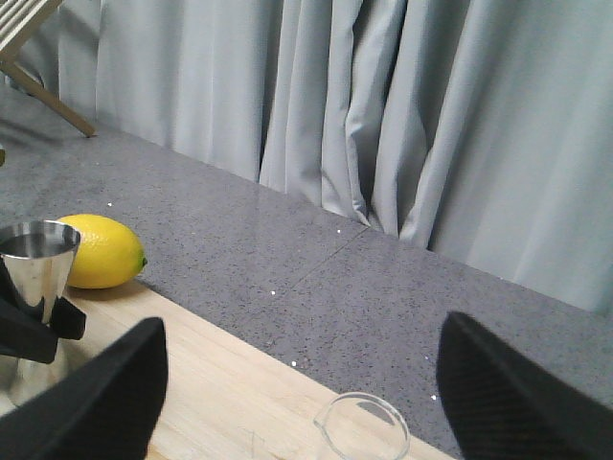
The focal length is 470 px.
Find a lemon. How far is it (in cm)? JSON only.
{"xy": [97, 251], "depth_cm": 38.4}
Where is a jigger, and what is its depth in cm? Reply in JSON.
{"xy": [34, 264], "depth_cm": 26.5}
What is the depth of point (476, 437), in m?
0.10
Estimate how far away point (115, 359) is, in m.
0.09
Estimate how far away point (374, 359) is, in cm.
42.3
